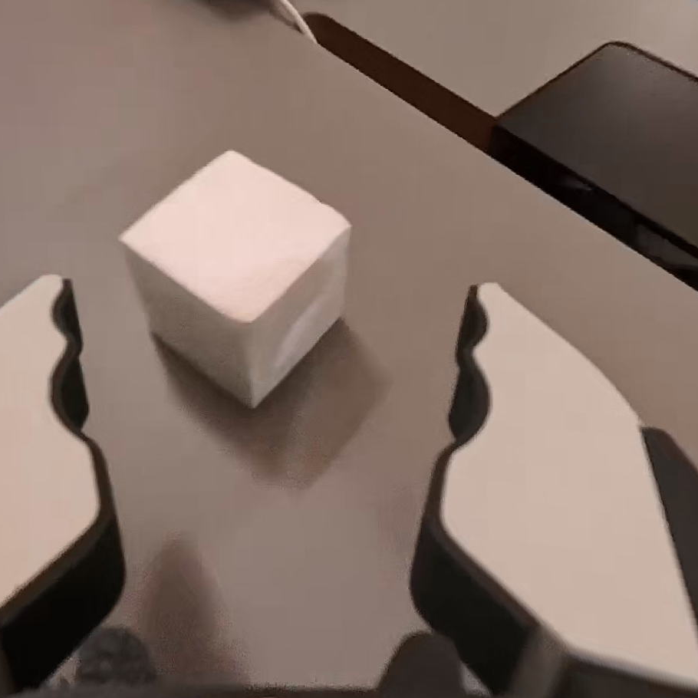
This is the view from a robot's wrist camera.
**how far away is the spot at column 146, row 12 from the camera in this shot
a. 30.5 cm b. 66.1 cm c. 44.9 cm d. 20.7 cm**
a

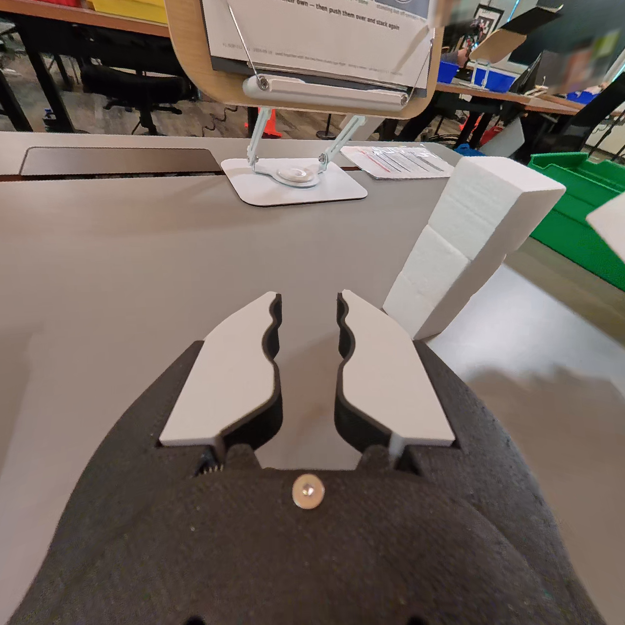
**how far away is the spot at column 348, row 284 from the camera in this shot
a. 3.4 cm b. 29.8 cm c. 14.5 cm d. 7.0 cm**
b

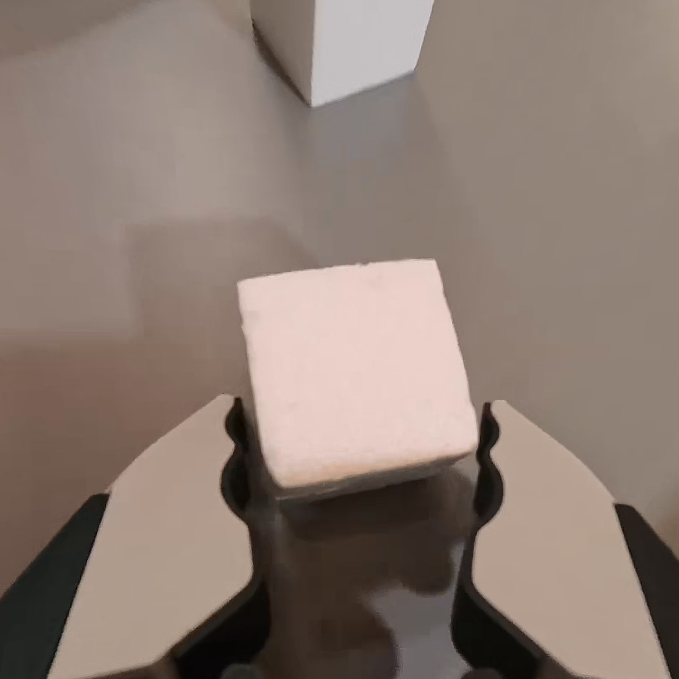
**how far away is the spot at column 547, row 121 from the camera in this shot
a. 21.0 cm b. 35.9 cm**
a

